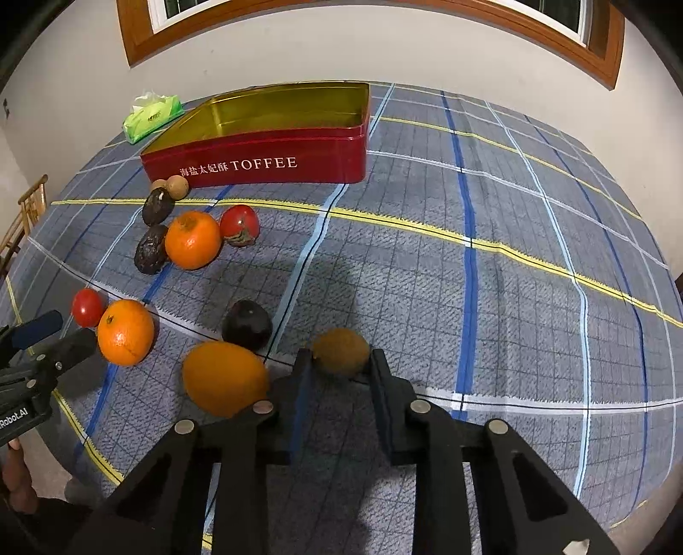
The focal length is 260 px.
(1) distance from camera to the blue plaid tablecloth at column 512, row 265?
Solution: 15.9 cm.
(2) From this vantage point, how far off is the small brown fruit at column 340, row 351?
Solution: 11.1 cm.
(3) Find the distance between the red toffee tin at column 264, row 141 and the camera.
Solution: 17.9 cm.
(4) Tell me which of the small dark fruit at column 246, row 325 and the smooth orange fruit at column 223, row 378 sits nearer to the lens.
Solution: The smooth orange fruit.
(5) What's the camera's distance to the red persimmon-like fruit at column 238, row 224?
Solution: 15.7 cm.
